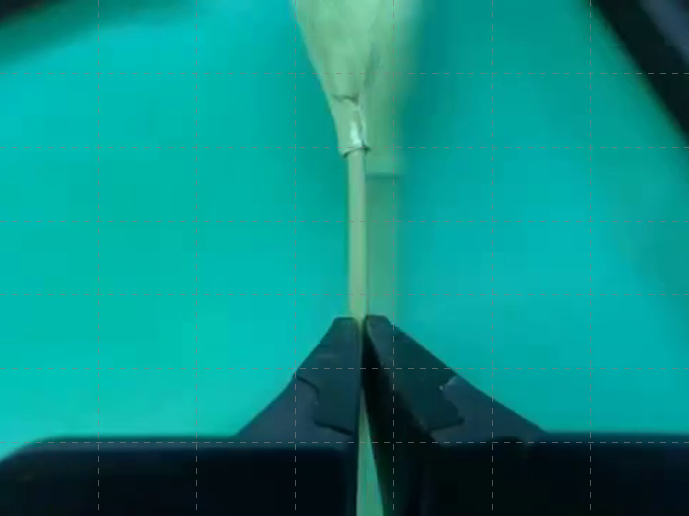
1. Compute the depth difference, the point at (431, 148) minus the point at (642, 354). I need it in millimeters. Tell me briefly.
I'd say 25 millimeters.
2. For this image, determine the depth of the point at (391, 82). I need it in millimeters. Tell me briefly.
Close to 170 millimeters.
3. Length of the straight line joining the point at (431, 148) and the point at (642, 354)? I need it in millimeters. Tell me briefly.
~90 millimeters
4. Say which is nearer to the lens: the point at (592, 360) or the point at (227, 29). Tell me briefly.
The point at (592, 360) is the nearer one.
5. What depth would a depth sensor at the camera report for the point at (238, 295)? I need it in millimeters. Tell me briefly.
159 millimeters from the camera.
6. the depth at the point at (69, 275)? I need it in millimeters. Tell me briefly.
170 millimeters from the camera.
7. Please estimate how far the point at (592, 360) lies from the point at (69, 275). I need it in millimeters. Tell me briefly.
roughly 181 millimeters
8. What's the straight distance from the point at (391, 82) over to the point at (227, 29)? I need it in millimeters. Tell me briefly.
Straight line: 75 millimeters.
